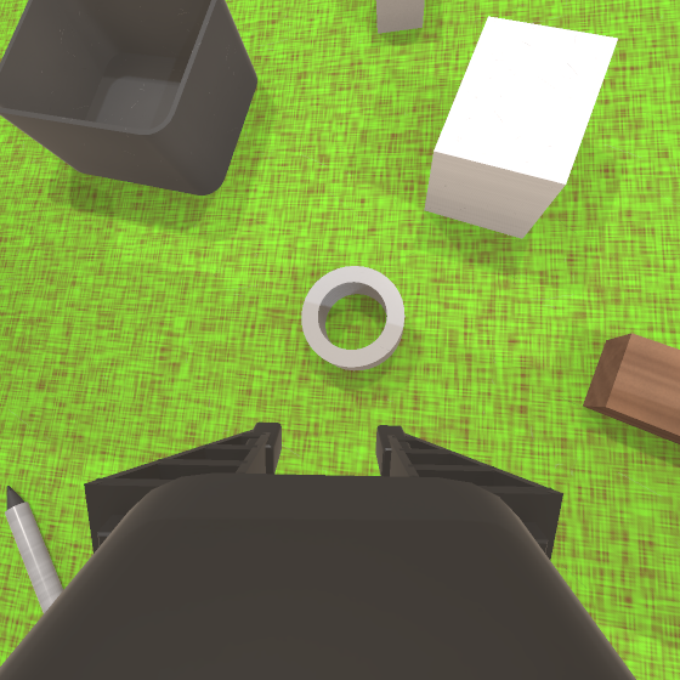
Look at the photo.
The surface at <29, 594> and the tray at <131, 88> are 30 centimetres apart.
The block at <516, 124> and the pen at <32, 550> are 30 centimetres apart.
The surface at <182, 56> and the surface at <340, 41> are 10 centimetres apart.
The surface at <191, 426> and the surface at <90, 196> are 16 centimetres apart.
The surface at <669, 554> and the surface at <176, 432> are 23 centimetres apart.
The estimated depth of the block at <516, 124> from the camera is 14 centimetres.
